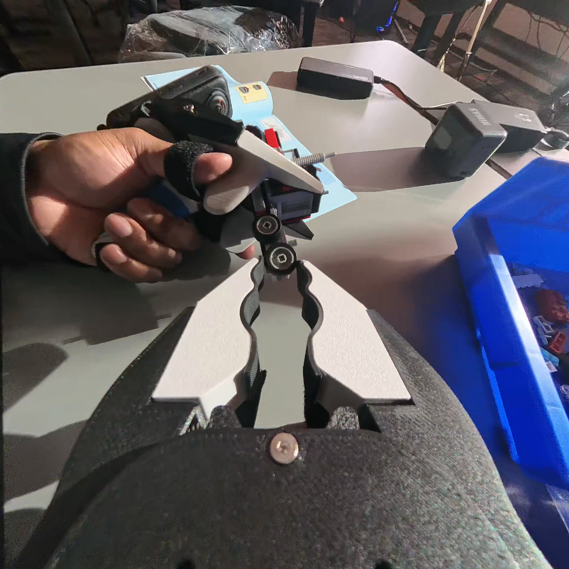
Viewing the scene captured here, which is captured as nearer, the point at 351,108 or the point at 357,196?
the point at 357,196

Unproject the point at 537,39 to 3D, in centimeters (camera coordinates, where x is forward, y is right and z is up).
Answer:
(203.1, 214.9, 208.1)

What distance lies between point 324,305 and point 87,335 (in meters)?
0.19

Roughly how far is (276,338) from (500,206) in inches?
8.98

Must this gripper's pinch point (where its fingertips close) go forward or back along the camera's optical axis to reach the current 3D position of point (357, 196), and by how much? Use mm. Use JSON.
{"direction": "forward", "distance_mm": 139}

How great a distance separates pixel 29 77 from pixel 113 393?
0.54 meters

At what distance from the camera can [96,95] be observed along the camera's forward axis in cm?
34.0

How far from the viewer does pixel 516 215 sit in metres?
0.22

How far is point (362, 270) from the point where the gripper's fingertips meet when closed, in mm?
118

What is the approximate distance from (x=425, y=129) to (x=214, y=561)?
511mm

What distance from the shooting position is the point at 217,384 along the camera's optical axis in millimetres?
66

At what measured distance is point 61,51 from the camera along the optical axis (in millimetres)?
2020

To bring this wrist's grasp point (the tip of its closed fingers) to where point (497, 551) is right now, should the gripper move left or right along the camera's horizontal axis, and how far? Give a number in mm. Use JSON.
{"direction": "right", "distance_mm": 36}

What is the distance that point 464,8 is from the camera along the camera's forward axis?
1031 millimetres

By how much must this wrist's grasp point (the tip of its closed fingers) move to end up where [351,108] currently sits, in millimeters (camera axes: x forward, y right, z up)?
(241, 113, 276)

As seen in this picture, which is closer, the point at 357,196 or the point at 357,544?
the point at 357,544

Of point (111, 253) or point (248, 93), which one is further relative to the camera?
point (248, 93)

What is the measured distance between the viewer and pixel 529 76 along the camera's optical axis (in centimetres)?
241.9

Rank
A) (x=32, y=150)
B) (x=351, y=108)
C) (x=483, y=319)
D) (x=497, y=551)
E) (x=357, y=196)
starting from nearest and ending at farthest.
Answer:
(x=497, y=551)
(x=32, y=150)
(x=483, y=319)
(x=357, y=196)
(x=351, y=108)

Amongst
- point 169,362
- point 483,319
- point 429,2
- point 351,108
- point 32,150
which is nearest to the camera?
point 169,362

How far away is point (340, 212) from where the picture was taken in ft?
0.91

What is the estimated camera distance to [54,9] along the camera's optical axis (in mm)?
1059

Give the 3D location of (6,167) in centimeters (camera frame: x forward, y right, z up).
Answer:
(13.8, -16.1, 6.8)

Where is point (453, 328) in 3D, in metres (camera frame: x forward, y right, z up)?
(0.218, 0.154, -0.040)

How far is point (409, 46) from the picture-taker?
9.690 ft

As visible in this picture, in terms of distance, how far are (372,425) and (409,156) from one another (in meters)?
0.39

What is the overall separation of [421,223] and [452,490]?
289 mm
